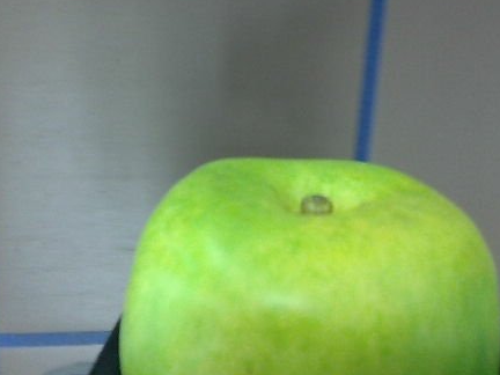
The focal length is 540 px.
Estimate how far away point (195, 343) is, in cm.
11.8
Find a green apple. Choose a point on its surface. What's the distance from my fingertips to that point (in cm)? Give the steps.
Where the fingertips would meet: at (297, 311), depth ≈ 16.0 cm
Green apple: at (289, 276), depth ≈ 12.3 cm
Forward = object depth - fingertip depth = 12.3 - 16.0 = -3.7 cm
Right of the fingertips ≈ -0.5 cm
Down from the fingertips ≈ -2.1 cm
Distance = √(forward² + right² + down²) = √((-3.7)² + (-0.5)² + (-2.1)²) = 4.3 cm
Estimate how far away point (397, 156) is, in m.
0.347
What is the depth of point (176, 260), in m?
0.133
